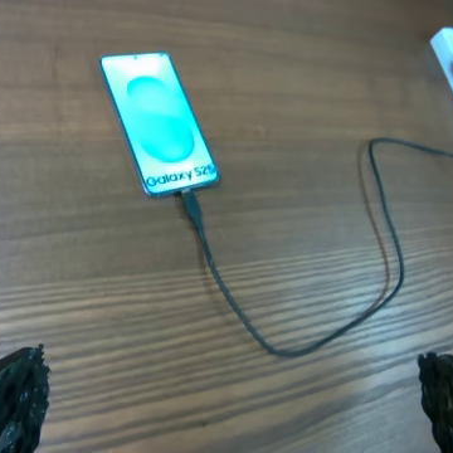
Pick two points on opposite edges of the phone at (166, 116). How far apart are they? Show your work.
True size ~ 6.7 cm
Edges: (124, 131), (190, 108)
Size in pixels = sqrt((190 - 124)**2 + (131 - 108)**2) = 70 px
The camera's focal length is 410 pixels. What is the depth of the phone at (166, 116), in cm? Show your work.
Distance = focal length * true size / size in pixels = 410 * 6.7 / 70 = 39.2 cm
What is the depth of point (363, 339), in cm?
37.5
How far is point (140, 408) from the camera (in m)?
0.285
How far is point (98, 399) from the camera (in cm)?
27.7
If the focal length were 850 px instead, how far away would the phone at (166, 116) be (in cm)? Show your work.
Distance = focal length * true size / size in pixels = 850 * 6.7 / 70 = 81.4 cm
